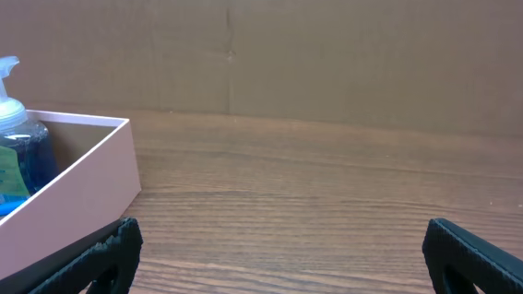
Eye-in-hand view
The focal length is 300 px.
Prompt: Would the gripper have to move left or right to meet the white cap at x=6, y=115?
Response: Left

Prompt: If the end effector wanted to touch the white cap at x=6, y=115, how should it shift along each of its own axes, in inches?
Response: 10.7 inches to the left; 1.7 inches down; 7.9 inches forward

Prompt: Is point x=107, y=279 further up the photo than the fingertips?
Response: No

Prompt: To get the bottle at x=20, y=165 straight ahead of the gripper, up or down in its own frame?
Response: Down

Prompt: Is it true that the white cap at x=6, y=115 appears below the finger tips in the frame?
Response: No

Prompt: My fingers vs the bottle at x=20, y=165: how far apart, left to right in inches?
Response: 10.6 inches to the left

